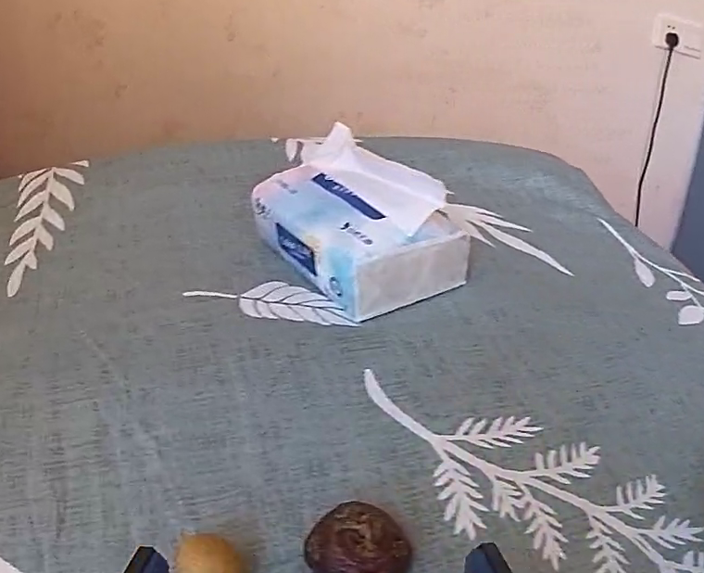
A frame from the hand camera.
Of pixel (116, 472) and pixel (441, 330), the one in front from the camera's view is pixel (116, 472).
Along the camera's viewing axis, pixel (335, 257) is 33 centimeters out.
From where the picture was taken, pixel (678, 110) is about 129 centimeters away.
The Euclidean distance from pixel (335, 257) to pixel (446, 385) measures 9 centimeters.
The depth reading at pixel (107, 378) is 28 centimeters.
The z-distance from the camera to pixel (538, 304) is 37 centimeters.
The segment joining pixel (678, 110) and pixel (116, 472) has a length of 155 centimeters.
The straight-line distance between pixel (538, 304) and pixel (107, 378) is 27 centimeters.
